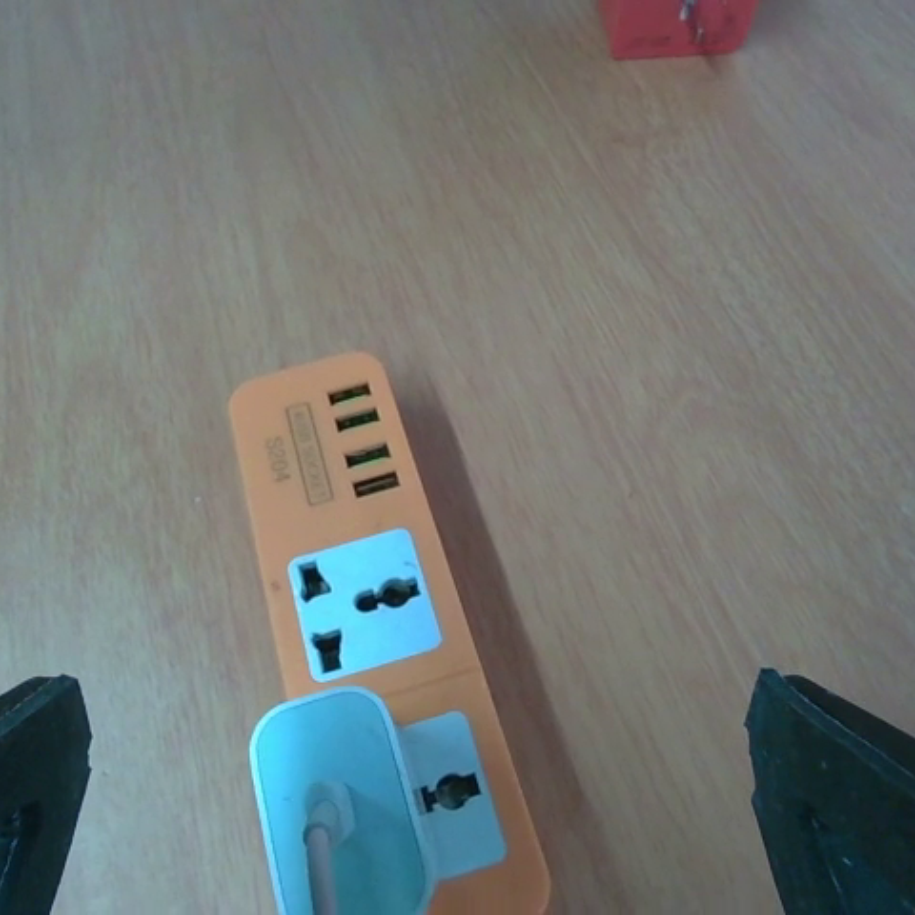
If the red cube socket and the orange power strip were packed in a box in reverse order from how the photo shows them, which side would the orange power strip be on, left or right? Right.
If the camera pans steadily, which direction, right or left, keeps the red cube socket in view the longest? Right.
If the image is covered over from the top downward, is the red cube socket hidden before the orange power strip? Yes.
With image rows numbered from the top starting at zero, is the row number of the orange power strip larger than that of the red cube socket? Yes.
